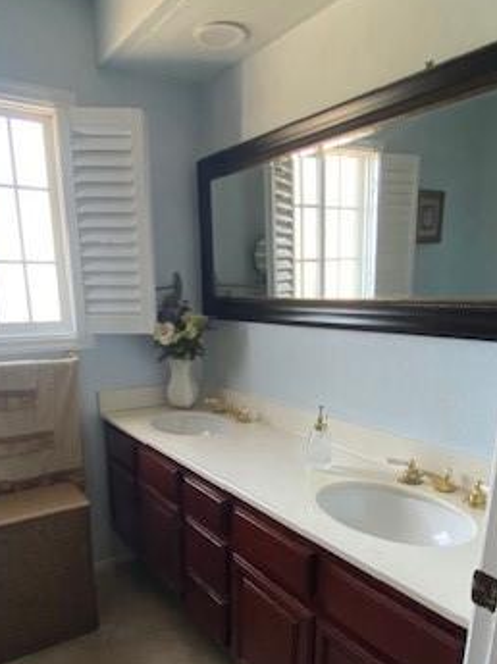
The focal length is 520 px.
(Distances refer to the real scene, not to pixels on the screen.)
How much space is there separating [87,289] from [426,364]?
1.53m

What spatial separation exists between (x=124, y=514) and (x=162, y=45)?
1.94 m

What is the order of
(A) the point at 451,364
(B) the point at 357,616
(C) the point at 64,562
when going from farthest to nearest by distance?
1. (C) the point at 64,562
2. (A) the point at 451,364
3. (B) the point at 357,616

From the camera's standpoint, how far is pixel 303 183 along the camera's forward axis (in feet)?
6.81

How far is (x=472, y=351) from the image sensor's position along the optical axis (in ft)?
4.98

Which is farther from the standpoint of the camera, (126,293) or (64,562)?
(126,293)

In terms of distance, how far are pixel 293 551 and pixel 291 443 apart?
706mm

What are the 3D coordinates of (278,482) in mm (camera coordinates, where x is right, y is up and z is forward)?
(92, -472, 1566)

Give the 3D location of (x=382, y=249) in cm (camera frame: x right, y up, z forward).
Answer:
(41, 24, 174)

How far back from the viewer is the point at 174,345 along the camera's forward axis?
8.07 ft

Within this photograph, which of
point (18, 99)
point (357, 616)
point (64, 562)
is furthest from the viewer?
point (18, 99)

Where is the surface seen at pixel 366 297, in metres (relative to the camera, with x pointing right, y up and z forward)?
(0.39, 0.09, 1.80)

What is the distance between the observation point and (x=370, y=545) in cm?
115

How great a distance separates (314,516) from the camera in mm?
1319

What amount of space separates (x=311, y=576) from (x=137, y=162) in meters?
1.88

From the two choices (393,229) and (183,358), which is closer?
(393,229)

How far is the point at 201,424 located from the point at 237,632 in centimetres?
104

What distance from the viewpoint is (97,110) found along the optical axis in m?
2.40

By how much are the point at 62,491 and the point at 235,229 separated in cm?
137

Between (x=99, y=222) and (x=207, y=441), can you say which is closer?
(x=207, y=441)

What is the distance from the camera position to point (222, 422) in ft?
7.70

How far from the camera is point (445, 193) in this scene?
1575mm

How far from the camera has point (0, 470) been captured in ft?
6.77
